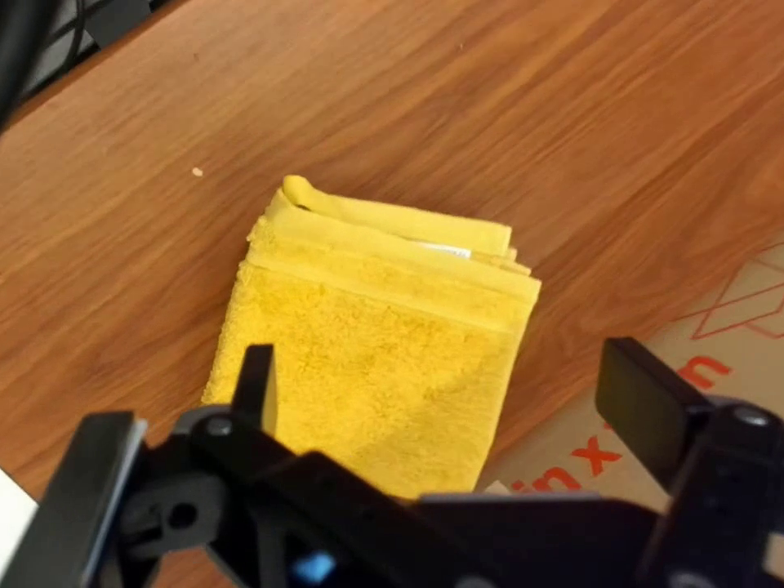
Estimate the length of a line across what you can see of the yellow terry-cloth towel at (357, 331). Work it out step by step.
Physical size ≈ 17.8 cm
Edges: (232, 292), (509, 379)
Size in pixels = √((509 - 232)² + (379 - 292)²) = 290 px
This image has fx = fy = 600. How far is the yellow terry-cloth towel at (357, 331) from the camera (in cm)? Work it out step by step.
Distance = focal length × physical size / size in pixels = 600 × 17.8 / 290 = 36.8 cm
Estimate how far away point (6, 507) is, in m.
1.05
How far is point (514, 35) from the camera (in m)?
0.36
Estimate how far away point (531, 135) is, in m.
0.37
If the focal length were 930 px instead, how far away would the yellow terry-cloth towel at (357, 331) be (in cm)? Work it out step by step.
Distance = focal length × physical size / size in pixels = 930 × 17.8 / 290 = 57.1 cm
